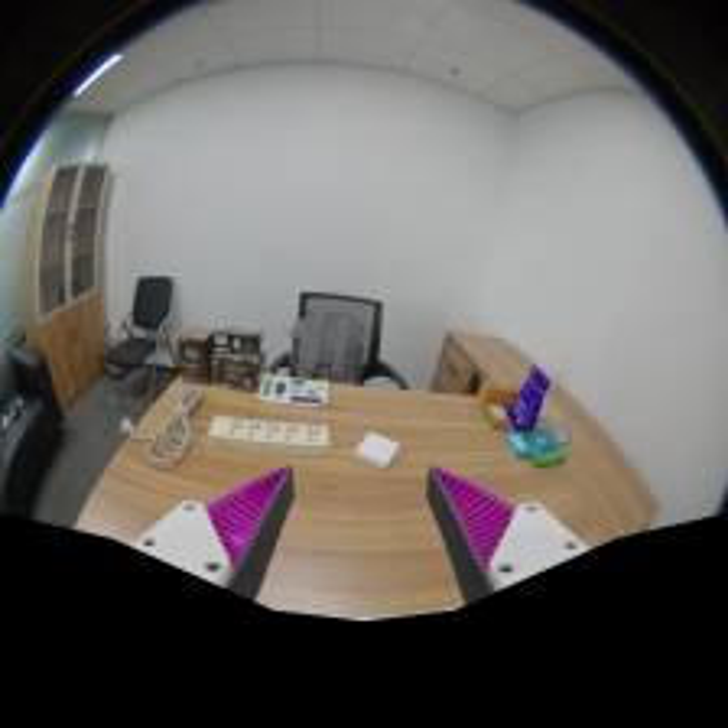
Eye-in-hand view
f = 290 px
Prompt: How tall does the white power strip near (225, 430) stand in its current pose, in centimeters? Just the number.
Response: 3.5

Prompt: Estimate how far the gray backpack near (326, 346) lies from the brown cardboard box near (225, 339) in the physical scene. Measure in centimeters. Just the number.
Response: 58.3

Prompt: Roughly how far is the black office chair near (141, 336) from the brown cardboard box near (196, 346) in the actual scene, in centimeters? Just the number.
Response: 170.4

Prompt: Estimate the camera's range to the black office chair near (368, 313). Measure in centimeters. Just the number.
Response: 139.1

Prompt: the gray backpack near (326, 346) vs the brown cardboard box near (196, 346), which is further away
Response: gray backpack

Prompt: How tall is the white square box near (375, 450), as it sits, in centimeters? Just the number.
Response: 2.8

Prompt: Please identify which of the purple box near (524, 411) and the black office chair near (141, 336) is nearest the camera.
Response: purple box

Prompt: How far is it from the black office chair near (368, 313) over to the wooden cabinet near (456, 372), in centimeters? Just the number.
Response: 55.9

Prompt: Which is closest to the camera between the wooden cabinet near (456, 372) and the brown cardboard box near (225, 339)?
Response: brown cardboard box

